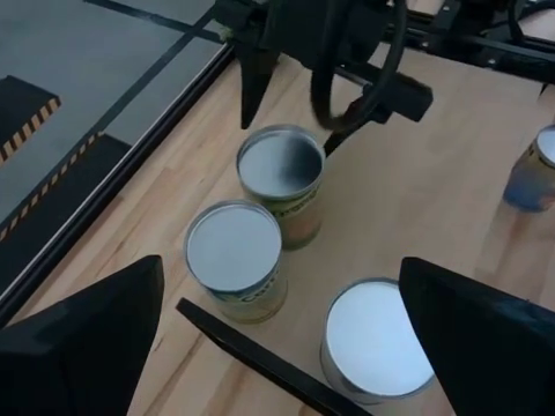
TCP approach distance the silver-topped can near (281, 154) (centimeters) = 18.9
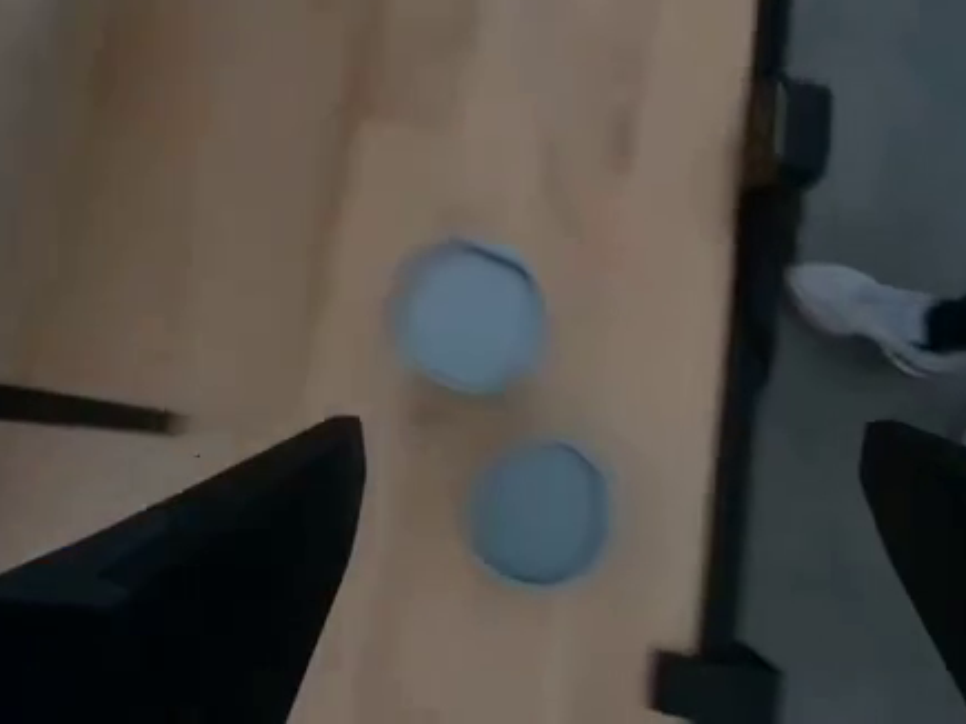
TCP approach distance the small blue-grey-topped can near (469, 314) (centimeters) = 19.2
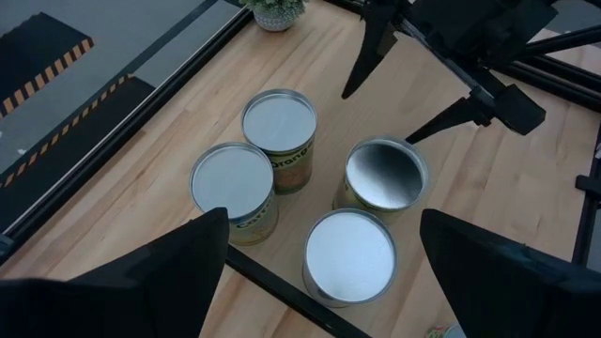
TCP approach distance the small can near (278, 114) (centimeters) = 18.2
